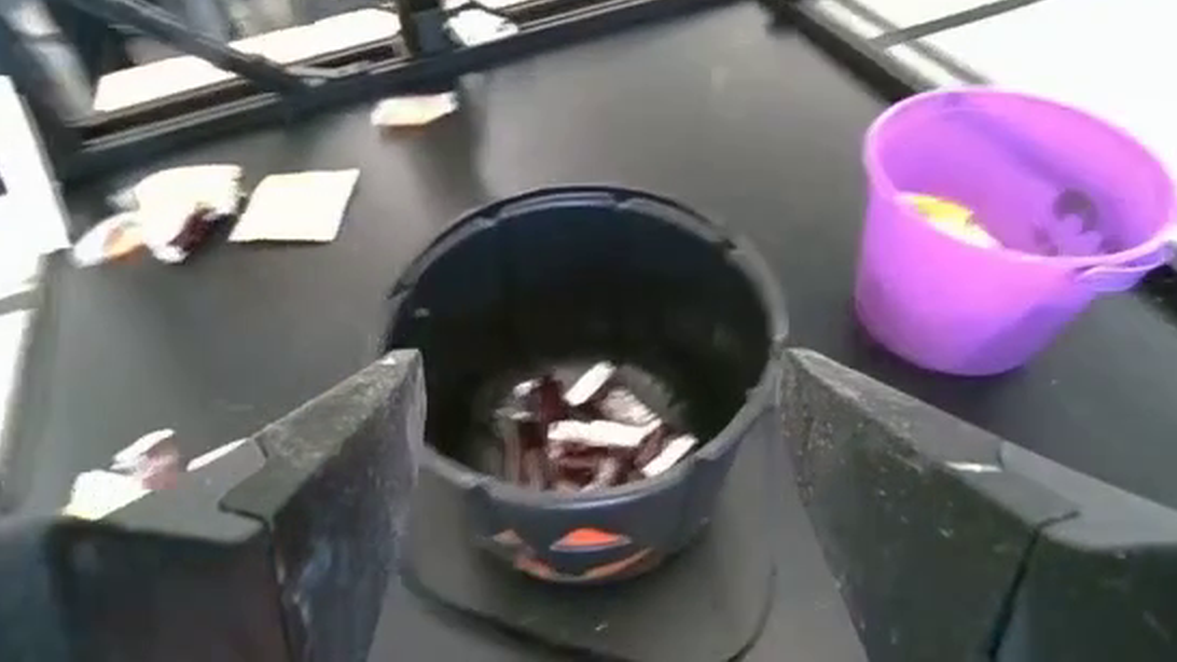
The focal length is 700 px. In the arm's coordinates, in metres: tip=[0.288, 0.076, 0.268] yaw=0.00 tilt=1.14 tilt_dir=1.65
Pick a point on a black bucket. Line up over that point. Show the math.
Black bucket: pixel (578, 274)
Going straight down, the gripper lands: below the picture
Gap right in the picture ~ -0.018 m
Gap up in the picture ~ 0.213 m
Picture right, in the arm's axes = (cos(yaw), sin(yaw)) = (cos(0.00), sin(0.00)) = (1.000, 0.000)
Picture up, in the arm's axes = (-sin(yaw), cos(yaw)) = (0.000, 1.000)
Move = gap right * picture right + gap up * picture up = -0.018 * (1.000, 0.000) + 0.213 * (0.000, 1.000) = (-0.018, 0.213) m
Goal = tip + move = (0.288, 0.076) + (-0.018, 0.213) = (0.270, 0.289) m
Distance to move = sqrt((-0.018)**2 + 0.213**2) = 0.214 m
Already lined up (within 0.02 m)? 0.214 >= 0.02, so no
